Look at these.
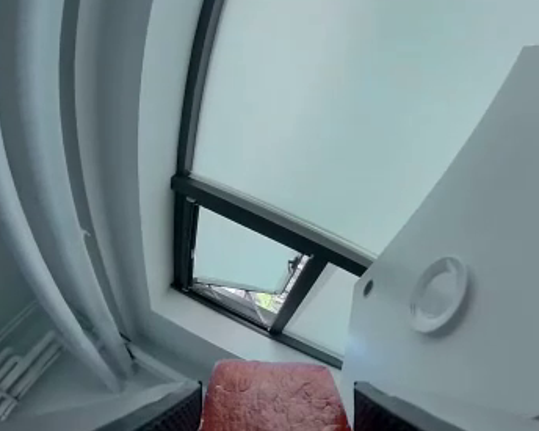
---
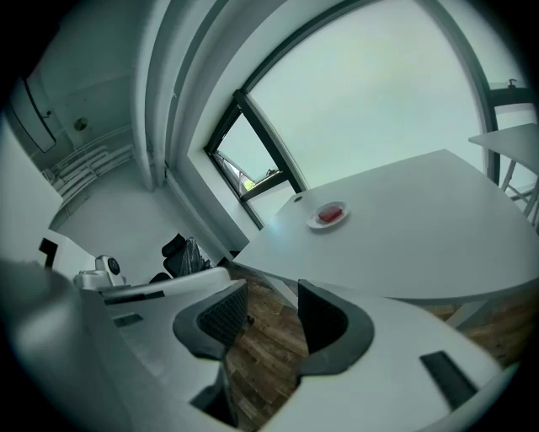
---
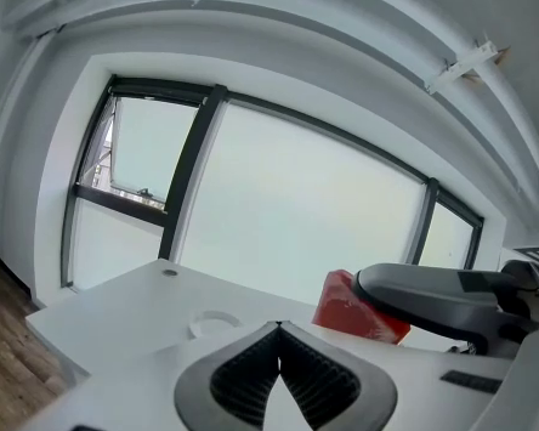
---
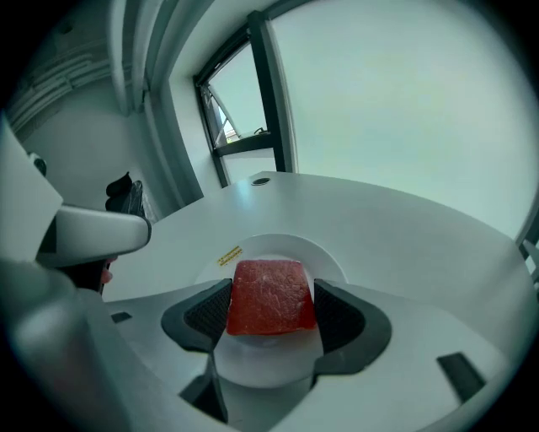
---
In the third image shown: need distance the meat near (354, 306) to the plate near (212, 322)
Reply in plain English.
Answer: The distance from the meat near (354, 306) to the plate near (212, 322) is 45.9 centimetres.
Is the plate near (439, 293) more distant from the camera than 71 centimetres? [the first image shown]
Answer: No.
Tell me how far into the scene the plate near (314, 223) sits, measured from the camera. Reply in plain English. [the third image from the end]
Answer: The plate near (314, 223) lies at roughly 42.0 centimetres from the camera.
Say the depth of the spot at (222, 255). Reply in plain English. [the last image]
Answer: The distance from the camera to the spot at (222, 255) comes out to 14.9 centimetres.
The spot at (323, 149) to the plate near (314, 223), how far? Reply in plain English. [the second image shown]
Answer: The actual distance between the spot at (323, 149) and the plate near (314, 223) is close to 73.3 centimetres.
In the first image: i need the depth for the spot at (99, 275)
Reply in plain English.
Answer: The depth at the spot at (99, 275) is 128.1 centimetres.
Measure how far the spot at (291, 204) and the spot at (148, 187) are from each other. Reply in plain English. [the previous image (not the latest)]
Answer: As the crow flies, the spot at (291, 204) to the spot at (148, 187) is 109.5 centimetres.
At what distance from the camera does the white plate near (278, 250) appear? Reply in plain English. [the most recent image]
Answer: The white plate near (278, 250) lies at roughly 15.2 centimetres from the camera.
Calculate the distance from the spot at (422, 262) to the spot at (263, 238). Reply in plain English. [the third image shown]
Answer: Straight-line distance, the spot at (422, 262) to the spot at (263, 238): 130.3 centimetres.
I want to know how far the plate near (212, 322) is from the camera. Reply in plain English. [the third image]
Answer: The plate near (212, 322) sits 43.5 centimetres from the camera.
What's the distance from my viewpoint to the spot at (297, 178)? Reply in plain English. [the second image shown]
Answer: The distance from the camera to the spot at (297, 178) is 107.5 centimetres.
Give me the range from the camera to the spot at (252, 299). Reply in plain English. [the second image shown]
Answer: The spot at (252, 299) appears at a camera distance of 124.7 centimetres.
